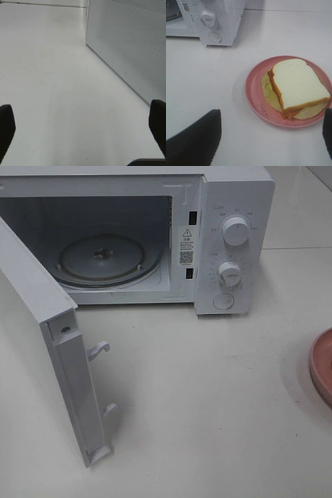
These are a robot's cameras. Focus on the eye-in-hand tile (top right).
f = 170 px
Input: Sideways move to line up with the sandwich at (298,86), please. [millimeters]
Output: 62 millimeters right.
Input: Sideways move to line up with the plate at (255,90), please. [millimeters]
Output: 36 millimeters left.
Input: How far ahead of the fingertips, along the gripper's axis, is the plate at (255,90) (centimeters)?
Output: 28.4 centimeters.
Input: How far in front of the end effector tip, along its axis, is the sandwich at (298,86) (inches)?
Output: 9.4 inches.
